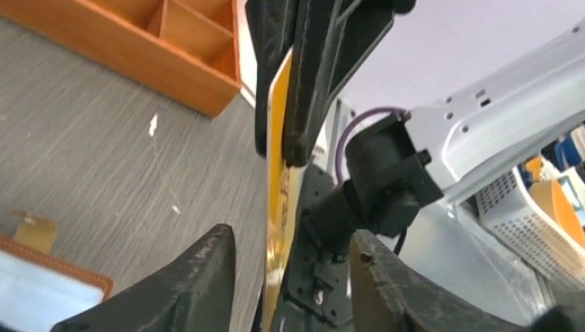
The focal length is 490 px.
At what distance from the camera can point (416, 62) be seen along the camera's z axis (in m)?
0.720

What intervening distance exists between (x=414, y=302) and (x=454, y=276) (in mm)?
635

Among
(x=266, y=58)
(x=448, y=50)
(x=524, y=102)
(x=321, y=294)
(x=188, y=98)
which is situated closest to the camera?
(x=266, y=58)

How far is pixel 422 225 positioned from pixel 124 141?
1.464 feet

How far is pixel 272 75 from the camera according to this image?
0.128 metres

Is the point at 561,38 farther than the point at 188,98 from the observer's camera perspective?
No

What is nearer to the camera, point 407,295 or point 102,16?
point 407,295

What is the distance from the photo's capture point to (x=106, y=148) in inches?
15.58

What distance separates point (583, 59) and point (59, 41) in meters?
0.424

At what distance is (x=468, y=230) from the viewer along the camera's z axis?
2.622ft

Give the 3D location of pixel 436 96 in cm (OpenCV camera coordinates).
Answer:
(22.2, -10.6, 74.7)

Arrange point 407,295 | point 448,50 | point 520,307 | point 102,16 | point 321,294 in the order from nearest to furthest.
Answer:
point 407,295 → point 102,16 → point 321,294 → point 448,50 → point 520,307

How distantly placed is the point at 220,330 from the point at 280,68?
6.6 centimetres

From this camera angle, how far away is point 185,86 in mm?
476

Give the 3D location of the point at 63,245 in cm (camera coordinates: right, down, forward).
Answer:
(-15.1, 5.3, 32.1)

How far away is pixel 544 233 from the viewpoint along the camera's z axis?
809 millimetres

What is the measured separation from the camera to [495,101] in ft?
1.258

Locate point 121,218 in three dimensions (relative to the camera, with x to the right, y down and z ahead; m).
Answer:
(-0.128, 0.039, 0.363)

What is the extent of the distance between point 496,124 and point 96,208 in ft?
1.021

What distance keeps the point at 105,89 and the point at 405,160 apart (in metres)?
0.270

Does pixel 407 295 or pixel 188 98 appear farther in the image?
pixel 188 98

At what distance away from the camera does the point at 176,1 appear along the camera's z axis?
1.641ft

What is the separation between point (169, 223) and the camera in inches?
15.49
